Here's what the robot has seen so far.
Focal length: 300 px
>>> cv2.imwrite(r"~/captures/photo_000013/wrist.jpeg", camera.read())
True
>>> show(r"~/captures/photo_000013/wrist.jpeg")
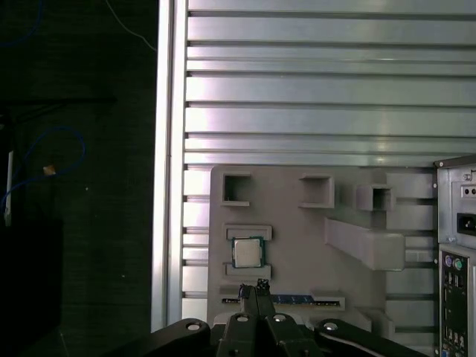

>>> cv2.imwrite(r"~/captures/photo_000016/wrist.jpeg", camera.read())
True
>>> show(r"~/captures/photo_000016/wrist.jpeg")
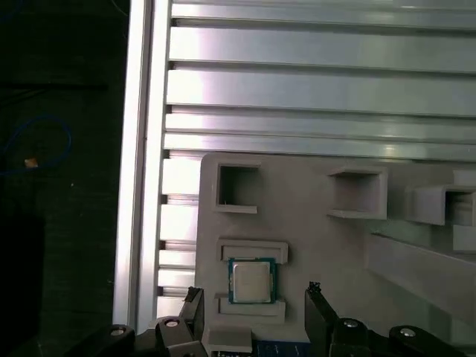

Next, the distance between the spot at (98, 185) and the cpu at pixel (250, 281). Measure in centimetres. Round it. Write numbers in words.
One hundred three centimetres
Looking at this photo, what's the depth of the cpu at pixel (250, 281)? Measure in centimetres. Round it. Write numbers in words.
Twenty-three centimetres
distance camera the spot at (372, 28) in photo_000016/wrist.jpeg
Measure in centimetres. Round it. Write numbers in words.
Twenty-six centimetres
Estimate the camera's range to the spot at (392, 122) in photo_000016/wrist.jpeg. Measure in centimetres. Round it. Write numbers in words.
Twenty-six centimetres
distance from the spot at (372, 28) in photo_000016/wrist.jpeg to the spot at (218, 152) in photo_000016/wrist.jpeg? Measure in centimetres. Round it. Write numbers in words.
Eighteen centimetres
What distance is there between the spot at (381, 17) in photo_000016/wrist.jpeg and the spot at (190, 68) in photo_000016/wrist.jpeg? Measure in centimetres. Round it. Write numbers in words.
Eighteen centimetres
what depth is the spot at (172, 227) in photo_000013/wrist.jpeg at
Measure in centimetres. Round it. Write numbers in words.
Thirty-seven centimetres
